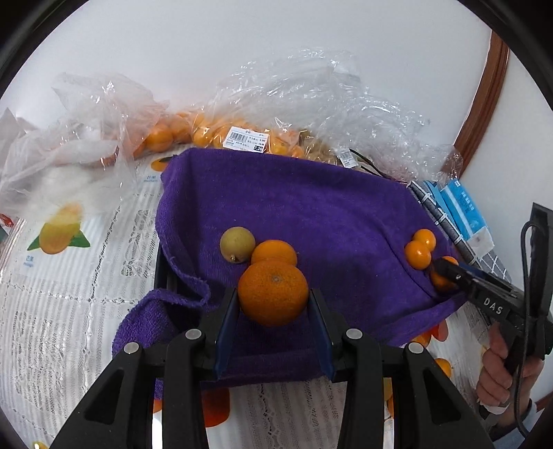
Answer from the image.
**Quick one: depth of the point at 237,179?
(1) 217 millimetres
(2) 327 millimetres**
1

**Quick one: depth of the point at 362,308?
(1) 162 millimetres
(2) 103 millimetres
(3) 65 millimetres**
1

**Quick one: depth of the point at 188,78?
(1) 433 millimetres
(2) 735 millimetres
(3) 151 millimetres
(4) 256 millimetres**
4

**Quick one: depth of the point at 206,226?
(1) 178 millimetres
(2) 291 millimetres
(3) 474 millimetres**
1

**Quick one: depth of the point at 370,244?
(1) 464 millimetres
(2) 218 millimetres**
2

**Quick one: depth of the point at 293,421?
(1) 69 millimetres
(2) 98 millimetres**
2

